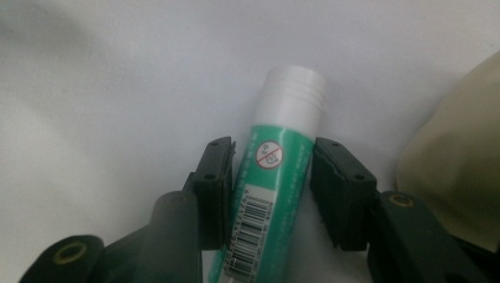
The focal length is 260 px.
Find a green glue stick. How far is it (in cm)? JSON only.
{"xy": [250, 262], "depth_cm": 8.0}
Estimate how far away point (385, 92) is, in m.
0.117
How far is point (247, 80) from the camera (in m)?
0.121
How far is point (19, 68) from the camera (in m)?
0.130
